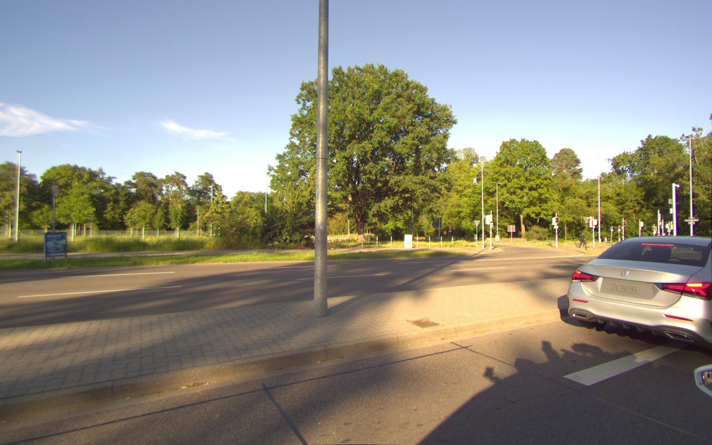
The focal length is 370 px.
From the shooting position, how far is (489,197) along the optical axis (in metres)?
79.8

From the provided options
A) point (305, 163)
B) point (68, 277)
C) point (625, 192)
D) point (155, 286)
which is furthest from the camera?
point (625, 192)

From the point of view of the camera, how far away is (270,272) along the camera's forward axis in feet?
37.1

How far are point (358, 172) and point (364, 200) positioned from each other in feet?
14.7

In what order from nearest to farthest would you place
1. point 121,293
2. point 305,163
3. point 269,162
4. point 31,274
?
1. point 121,293
2. point 31,274
3. point 305,163
4. point 269,162

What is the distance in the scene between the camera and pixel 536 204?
245 ft

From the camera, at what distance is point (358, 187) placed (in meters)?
47.1

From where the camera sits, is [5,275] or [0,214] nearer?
[5,275]

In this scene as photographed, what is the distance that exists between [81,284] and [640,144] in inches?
3824

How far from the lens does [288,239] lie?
1044 inches

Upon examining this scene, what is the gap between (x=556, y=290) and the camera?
4.99 meters

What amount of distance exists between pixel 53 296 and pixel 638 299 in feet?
31.5

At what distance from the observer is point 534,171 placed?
7432 cm

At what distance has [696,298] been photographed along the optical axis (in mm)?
3885

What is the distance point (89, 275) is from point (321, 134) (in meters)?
8.79

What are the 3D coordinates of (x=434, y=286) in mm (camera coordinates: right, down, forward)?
(1684, 1307, 8135)

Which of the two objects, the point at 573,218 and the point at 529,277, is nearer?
the point at 529,277

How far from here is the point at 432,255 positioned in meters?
20.8

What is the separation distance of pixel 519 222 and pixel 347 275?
77069 millimetres

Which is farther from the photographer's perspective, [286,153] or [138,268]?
[286,153]

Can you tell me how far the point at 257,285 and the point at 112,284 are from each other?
3.35 meters

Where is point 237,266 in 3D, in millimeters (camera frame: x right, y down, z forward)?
(-4288, 1410, 12936)

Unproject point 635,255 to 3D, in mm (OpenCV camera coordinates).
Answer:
(3346, 351, 4424)
